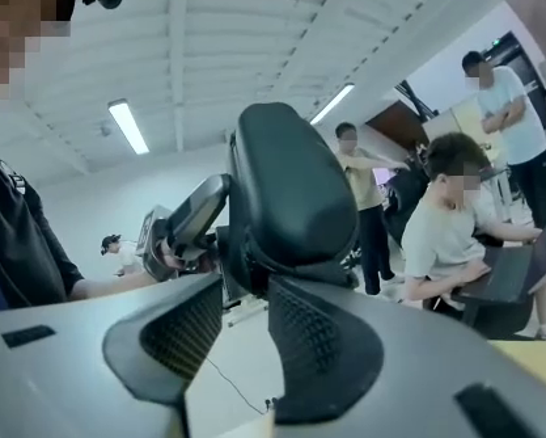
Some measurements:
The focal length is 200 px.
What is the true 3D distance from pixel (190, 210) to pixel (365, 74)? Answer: 13.3 ft
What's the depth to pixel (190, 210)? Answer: 0.6 ft
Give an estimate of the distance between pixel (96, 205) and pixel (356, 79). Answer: 17.2 ft
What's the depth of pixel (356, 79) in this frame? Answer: 9.9 ft
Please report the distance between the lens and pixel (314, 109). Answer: 13.2 ft
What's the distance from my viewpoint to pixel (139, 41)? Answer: 3.5 ft
